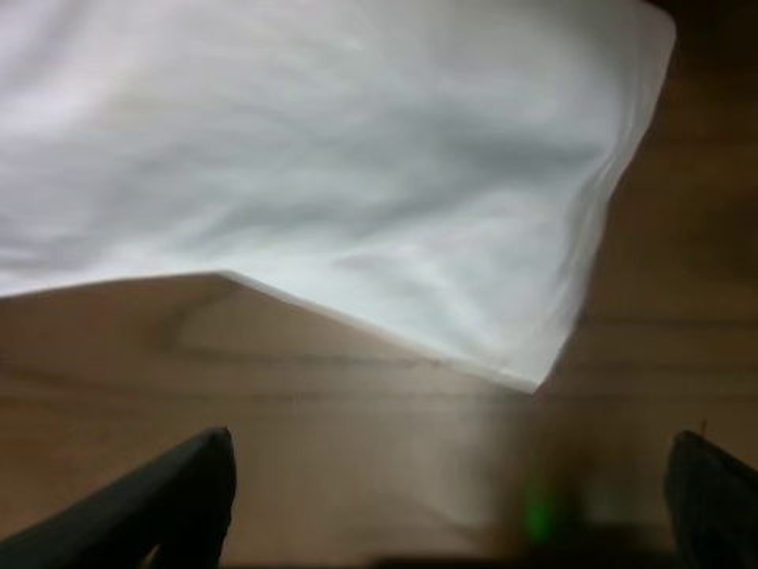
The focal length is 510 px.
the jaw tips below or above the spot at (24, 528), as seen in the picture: above
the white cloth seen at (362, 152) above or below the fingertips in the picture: above
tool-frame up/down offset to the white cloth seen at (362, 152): up by 37 millimetres
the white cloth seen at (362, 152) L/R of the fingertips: left
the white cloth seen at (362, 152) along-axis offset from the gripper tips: 112 millimetres
